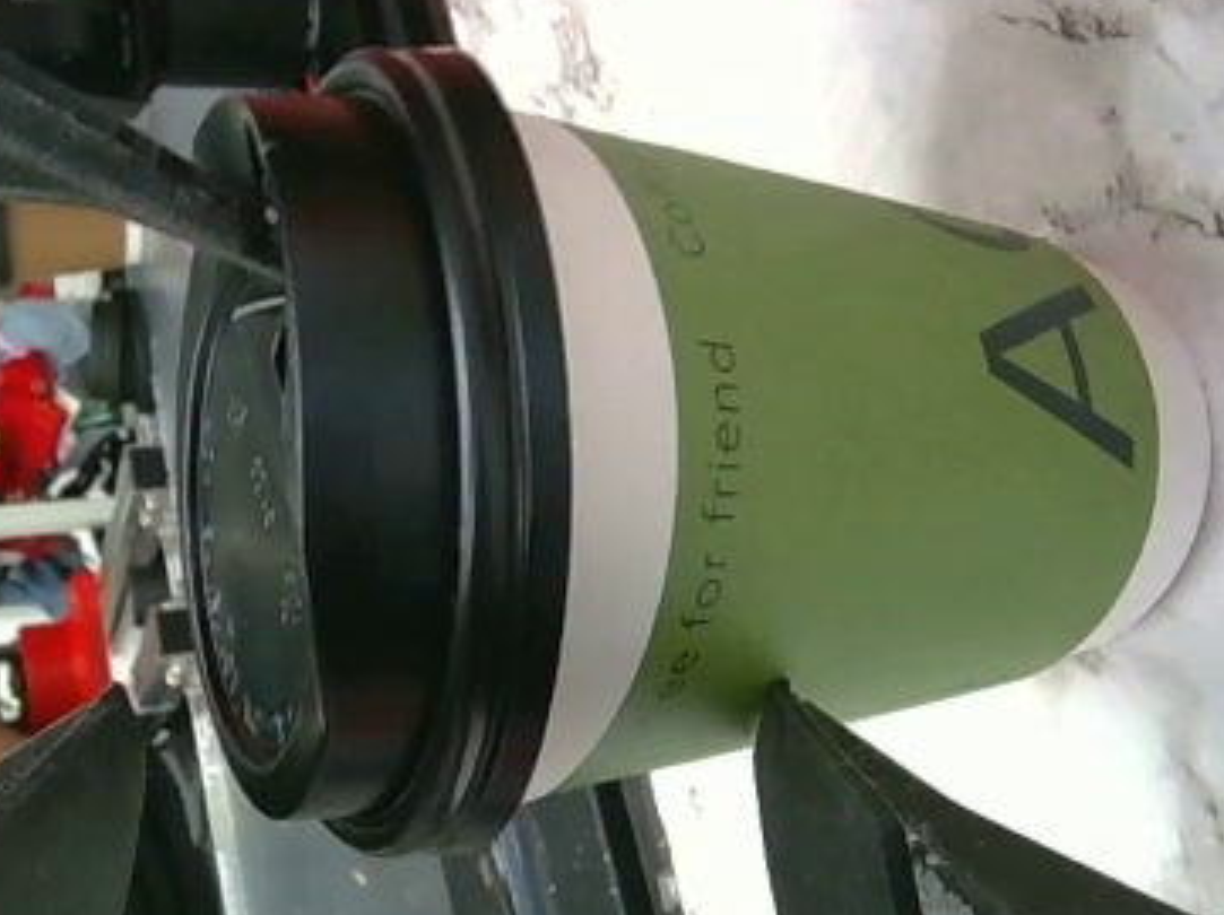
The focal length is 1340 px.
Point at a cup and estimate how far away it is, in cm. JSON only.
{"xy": [595, 438], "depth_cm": 11.7}
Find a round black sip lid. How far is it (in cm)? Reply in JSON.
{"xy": [374, 394], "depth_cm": 11.2}
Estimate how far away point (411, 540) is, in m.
0.11
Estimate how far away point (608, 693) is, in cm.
12.7
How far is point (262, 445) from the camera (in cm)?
14.0
